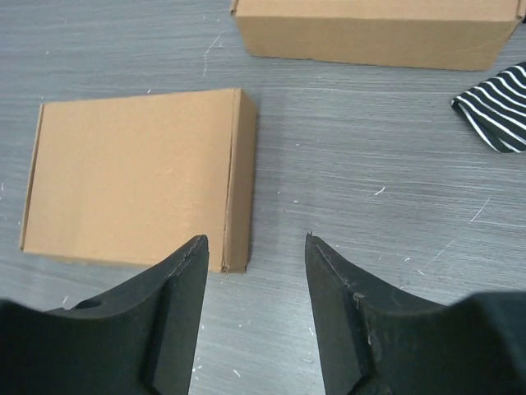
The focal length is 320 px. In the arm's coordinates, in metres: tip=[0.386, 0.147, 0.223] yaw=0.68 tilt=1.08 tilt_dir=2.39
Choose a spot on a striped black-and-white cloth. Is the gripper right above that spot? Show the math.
Striped black-and-white cloth: pixel (491, 106)
Where the gripper would land: (306, 252)
Error right in the picture ≈ 0.183 m
Error up in the picture ≈ 0.134 m
Picture right, in the arm's axes = (cos(yaw), sin(yaw)) = (cos(0.68), sin(0.68)) = (0.778, 0.629)
Picture up, in the arm's axes = (-sin(yaw), cos(yaw)) = (-0.629, 0.778)
Move = error right · picture right + error up · picture up = 0.183 · (0.778, 0.629) + 0.134 · (-0.629, 0.778) = (0.058, 0.219) m
Goal = tip + move = (0.386, 0.147) + (0.058, 0.219) = (0.444, 0.366) m
Length of the move = √(0.058² + 0.219²) = 0.227 m
Lined up (within 0.02 m)? 0.227 ≥ 0.02, so no
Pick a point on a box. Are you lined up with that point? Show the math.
Box: pixel (134, 176)
Where the gripper would land: (306, 252)
Error right in the picture ≈ -0.173 m
Error up in the picture ≈ 0.081 m
Picture right, in the arm's axes = (cos(yaw), sin(yaw)) = (cos(0.68), sin(0.68)) = (0.778, 0.629)
Picture up, in the arm's axes = (-sin(yaw), cos(yaw)) = (-0.629, 0.778)
Move = error right · picture right + error up · picture up = -0.173 · (0.778, 0.629) + 0.081 · (-0.629, 0.778) = (-0.186, -0.046) m
Goal = tip + move = (0.386, 0.147) + (-0.186, -0.046) = (0.200, 0.101) m
Length of the move = √((-0.186)² + (-0.046)²) = 0.192 m
Lined up (within 0.02 m)? 0.192 ≥ 0.02, so no
